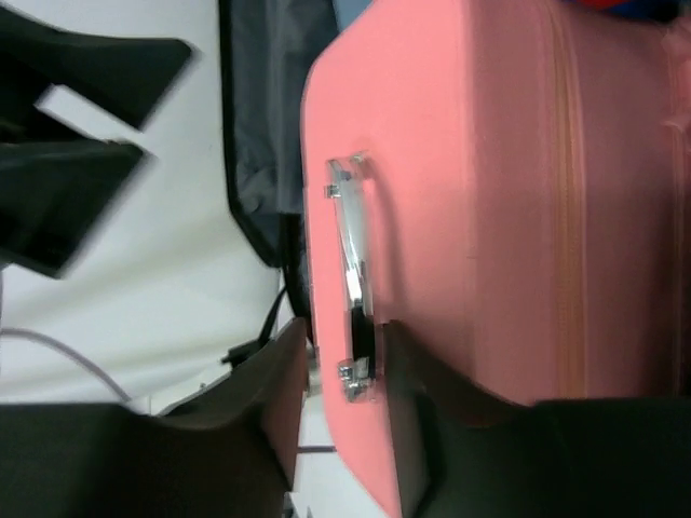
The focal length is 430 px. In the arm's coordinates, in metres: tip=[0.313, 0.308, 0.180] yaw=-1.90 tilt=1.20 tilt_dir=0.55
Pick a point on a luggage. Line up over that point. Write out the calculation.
Luggage: at (514, 182)
Where the gripper would land: (376, 320)
Gap right in the image ~ 0.043 m
Gap up in the image ~ 0.050 m
Image right, in the arm's axes = (cos(yaw), sin(yaw)) = (cos(-1.90), sin(-1.90)) = (-0.323, -0.946)
Image up, in the arm's axes = (-sin(yaw), cos(yaw)) = (0.946, -0.323)
Move = gap right * image right + gap up * image up = 0.043 * (-0.323, -0.946) + 0.050 * (0.946, -0.323) = (0.033, -0.057) m
Target = tip + move = (0.313, 0.308) + (0.033, -0.057) = (0.346, 0.251) m
Length of the move = sqrt(0.033**2 + (-0.057)**2) = 0.066 m
Lined up to begin with (within 0.02 m)? 0.066 >= 0.02, so no
